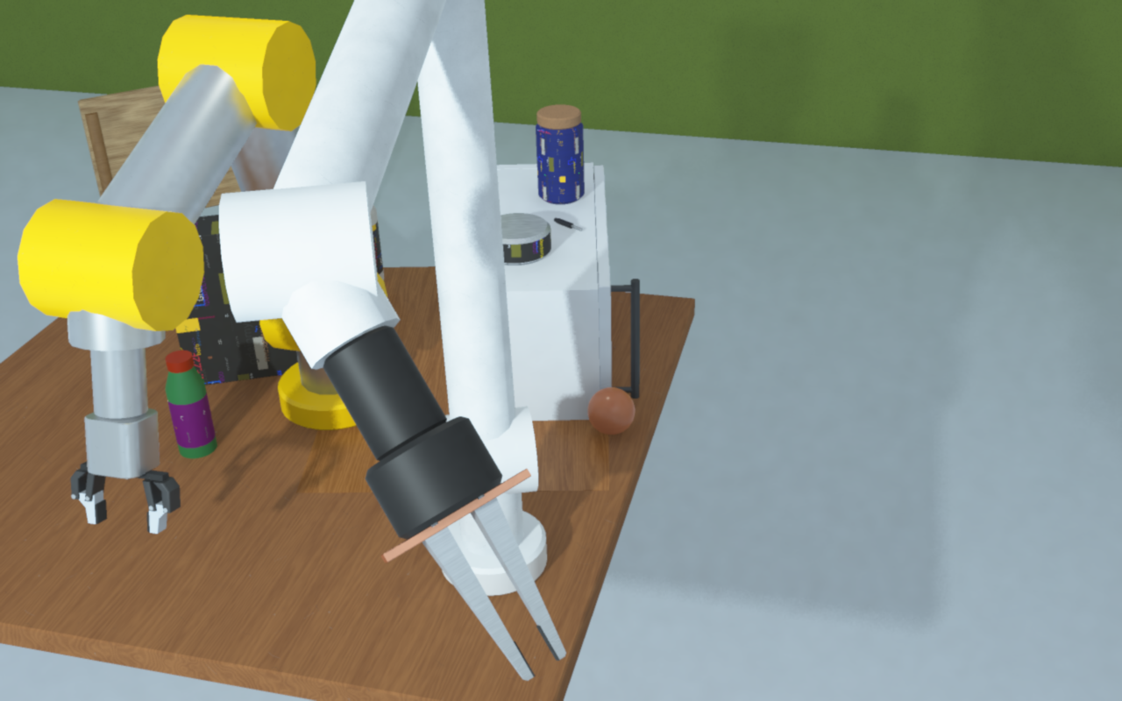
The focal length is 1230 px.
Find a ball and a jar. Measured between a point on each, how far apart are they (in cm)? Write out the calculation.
Ball: at (611, 411), depth ≈ 144.1 cm
Jar: at (560, 154), depth ≈ 159.0 cm
Gap across the image ≈ 33.1 cm
Depth gap = 159.0 − 144.1 = 14.9 cm
Total distance = √(gap across the image² + depth gap²) = √(33.1² + 14.9²) = 36.3 cm
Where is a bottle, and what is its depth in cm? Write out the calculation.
Location: (189, 407)
Opposite edges: (177, 350), (200, 457)
Apparent size = √((200 − 177)² + (457 − 350)²) = 109 px
Real size ≈ 13.4 cm
Depth = focal length × real size ÷ apparent size = 1230 × 13.4 ÷ 109 = 151.2 cm
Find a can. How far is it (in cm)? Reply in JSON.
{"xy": [524, 238], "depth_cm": 146.1}
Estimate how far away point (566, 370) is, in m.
1.471
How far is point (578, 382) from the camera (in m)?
1.480
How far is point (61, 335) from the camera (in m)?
1.732
